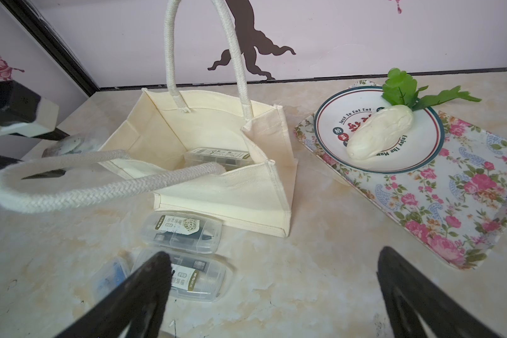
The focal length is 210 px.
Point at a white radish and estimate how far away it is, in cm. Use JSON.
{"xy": [388, 123], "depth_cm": 32.6}
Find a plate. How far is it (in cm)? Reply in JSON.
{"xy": [346, 110], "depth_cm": 41.9}
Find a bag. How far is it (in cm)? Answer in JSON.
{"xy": [176, 122], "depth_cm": 34.6}
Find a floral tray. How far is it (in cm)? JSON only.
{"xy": [455, 202], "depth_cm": 28.5}
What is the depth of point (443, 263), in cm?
24.6
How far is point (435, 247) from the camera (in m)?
0.26
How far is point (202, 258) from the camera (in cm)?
28.9
